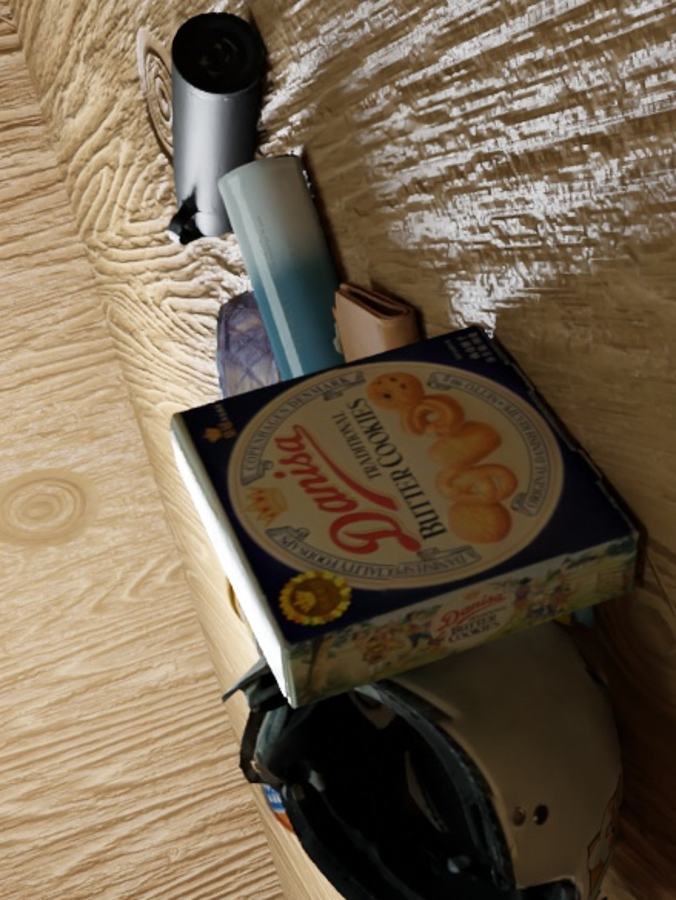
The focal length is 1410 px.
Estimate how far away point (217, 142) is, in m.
1.101
